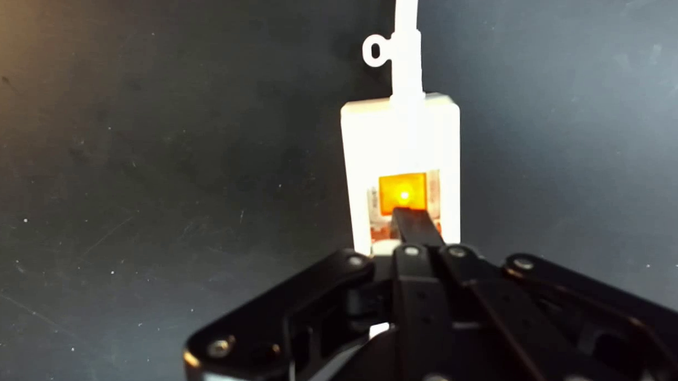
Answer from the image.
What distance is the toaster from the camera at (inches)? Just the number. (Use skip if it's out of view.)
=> skip
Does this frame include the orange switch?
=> Yes.
